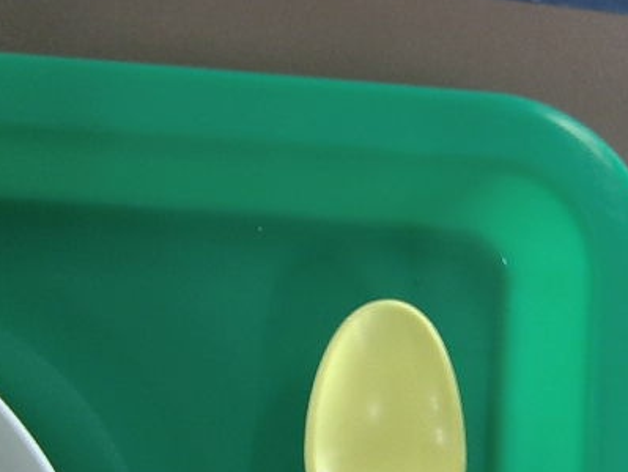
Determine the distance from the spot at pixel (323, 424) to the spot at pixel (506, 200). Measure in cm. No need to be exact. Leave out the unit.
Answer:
6
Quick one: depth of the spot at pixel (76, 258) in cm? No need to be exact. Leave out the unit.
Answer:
18
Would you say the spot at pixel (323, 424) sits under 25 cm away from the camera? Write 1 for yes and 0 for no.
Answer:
1
